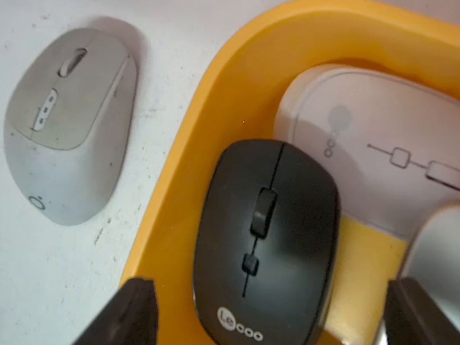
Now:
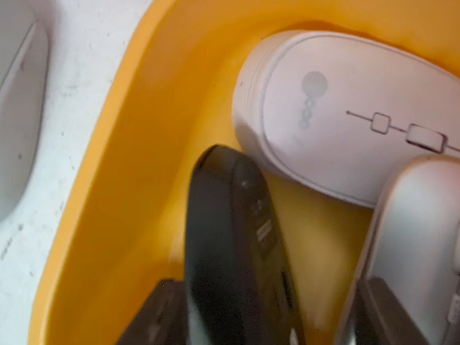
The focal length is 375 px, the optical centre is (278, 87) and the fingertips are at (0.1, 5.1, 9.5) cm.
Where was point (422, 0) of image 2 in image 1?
[445, 50]
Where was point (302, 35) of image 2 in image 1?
[333, 72]
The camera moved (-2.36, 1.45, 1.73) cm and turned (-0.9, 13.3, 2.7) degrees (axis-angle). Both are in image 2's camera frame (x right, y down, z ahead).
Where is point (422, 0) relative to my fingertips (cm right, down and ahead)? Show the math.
Same point in image 1: (445, 50)
Lens distortion: small
Corrected for the turn = (445, 50) rotated by (0.9, -13.3, -2.7) degrees = (347, 41)
Shift in x = 347 - 422 = -75 px
Pixels from centre = 347 - 278 = 69 px
Depth = (focal length × move right - pixels from centre × move ahead) / shift = (375 × (-2.36) - 69 × 1.73) / (-75) = (-885 - 119.37) / (-75) = -1004.37 / (-75) = 13.4 cm
Right of the camera ≈ 5.1 cm
Down from the camera ≈ -2.9 cm
From the fingertips = (right, down, depth) - fingertips = (5.1, -2.9, 13.4) - (0.1, 5.1, 9.5) = (5.0, -8.0, 3.9) cm
If I closed now, would that point be between the fingertips? no
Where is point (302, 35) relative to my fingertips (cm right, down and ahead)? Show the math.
Same point in image 1: (333, 72)
Lens distortion: small
Corrected for the turn = (333, 72) rotated by (0.9, -13.3, -2.7) degrees = (245, 66)
Shift in x = 245 - 302 = -57 px
Pixels from centre = 245 - 278 = -33 px
Depth = (focal length × move right - pixels from centre × move ahead) / shift = (375 × (-2.36) - (-33) × 1.73) / (-57) = (-885 - (-57.09)) / (-57) = -827.91 / (-57) = 14.5 cm
Right of the camera = (x - centre x) × depth / focal length = (302 - 278) × 14.5 / 375 = 0.9 cm
Down from the camera = (y - centre y) × depth / focal length = (35 - 87) × 14.5 / 375 = -2.0 cm
From the fingertips = (right, down, depth) - fingertips = (0.9, -2.0, 14.5) - (0.1, 5.1, 9.5) = (0.8, -7.1, 5.0) cm
If I closed now, would that point be between the fingertips? no
